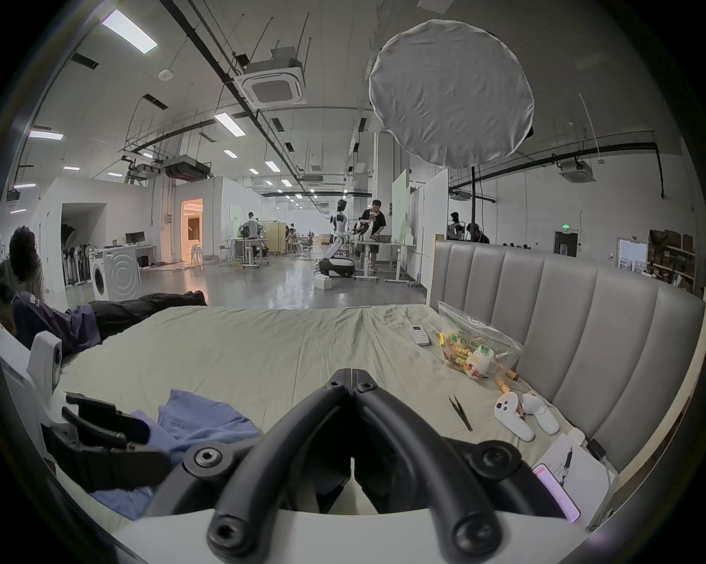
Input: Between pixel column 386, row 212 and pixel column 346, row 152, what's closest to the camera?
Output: Pixel column 386, row 212
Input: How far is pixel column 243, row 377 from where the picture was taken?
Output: Approx. 469 millimetres
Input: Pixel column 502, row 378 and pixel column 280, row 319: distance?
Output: Approx. 837 millimetres
